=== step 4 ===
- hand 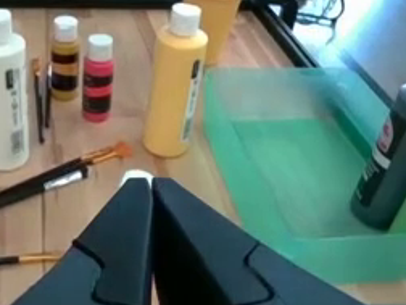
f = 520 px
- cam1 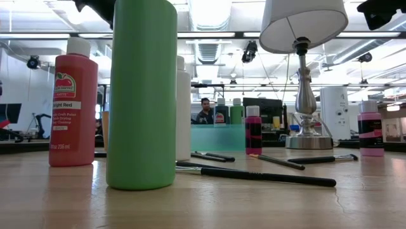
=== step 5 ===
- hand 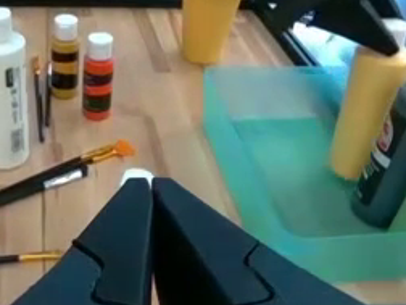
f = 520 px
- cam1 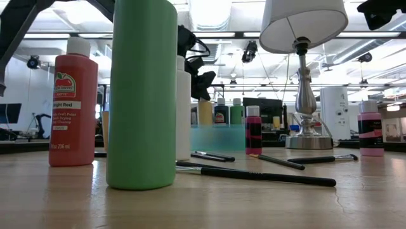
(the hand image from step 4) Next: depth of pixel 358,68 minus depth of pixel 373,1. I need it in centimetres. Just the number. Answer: -71.4
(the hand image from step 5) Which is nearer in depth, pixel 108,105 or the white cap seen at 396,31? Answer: white cap seen at 396,31
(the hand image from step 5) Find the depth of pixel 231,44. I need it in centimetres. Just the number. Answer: 78.9
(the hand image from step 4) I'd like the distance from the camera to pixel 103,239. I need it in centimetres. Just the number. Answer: 7.5
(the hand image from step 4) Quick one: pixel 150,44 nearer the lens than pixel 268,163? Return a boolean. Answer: False
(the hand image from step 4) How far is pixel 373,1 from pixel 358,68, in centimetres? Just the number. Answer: 93.1
